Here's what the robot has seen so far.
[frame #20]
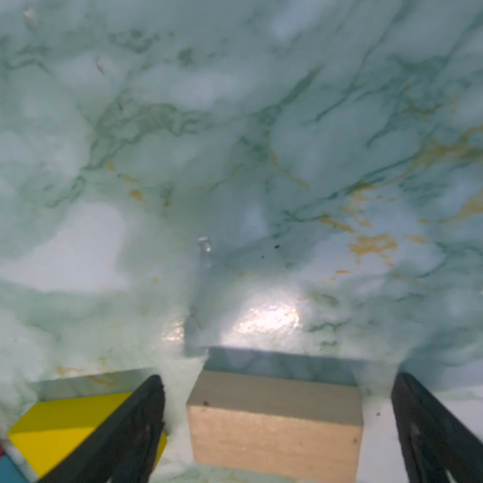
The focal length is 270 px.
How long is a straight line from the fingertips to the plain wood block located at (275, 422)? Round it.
1 centimeter
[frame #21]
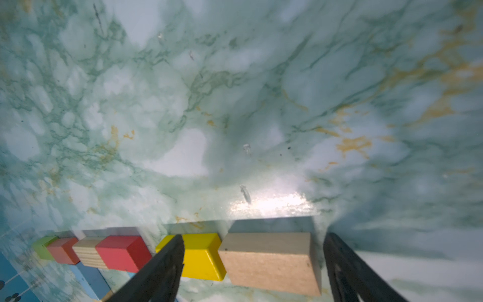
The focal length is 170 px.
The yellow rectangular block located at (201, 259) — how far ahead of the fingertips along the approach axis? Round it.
1 centimeter
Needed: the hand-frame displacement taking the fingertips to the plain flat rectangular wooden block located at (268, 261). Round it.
1 centimeter to the right, then 1 centimeter down, then 0 centimeters back
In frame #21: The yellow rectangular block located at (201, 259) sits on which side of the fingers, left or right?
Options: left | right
left
